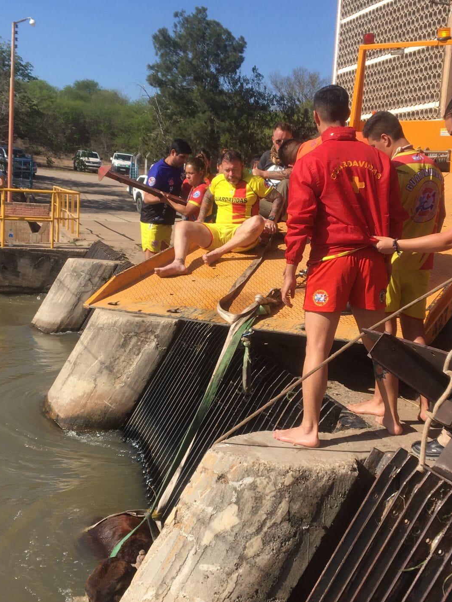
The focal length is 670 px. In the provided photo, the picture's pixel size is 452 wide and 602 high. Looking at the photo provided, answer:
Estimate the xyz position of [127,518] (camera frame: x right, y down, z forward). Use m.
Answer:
(-0.65, 1.44, 4.41)

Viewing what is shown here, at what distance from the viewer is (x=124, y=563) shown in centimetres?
372

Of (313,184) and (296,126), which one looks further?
(296,126)

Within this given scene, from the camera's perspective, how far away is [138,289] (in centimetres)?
649

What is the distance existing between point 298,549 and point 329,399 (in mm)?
1565

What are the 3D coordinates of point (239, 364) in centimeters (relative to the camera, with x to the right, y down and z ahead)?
(11, 52, 546)

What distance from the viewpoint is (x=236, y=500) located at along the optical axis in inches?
120

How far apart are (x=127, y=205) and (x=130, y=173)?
45.7 ft

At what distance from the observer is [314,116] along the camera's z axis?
12.7ft

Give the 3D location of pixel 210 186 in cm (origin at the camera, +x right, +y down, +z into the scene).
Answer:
(-16, -117, 687)

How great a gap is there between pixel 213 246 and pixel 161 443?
214 cm

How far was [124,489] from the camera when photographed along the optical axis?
525cm

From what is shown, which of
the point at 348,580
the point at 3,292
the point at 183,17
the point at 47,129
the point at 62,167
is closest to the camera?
the point at 348,580

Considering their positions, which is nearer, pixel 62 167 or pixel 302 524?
pixel 302 524

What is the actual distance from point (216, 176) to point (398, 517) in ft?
15.1

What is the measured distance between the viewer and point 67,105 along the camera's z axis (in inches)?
2871

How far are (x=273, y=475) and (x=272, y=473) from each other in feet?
0.03

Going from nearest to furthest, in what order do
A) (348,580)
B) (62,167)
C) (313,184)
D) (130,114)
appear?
(348,580), (313,184), (62,167), (130,114)

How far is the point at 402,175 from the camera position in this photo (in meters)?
4.21

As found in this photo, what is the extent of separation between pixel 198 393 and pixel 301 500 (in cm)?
262

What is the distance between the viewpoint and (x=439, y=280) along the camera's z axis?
5385mm

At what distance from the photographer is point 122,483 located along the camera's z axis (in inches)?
211

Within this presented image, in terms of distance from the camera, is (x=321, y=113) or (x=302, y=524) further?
(x=321, y=113)
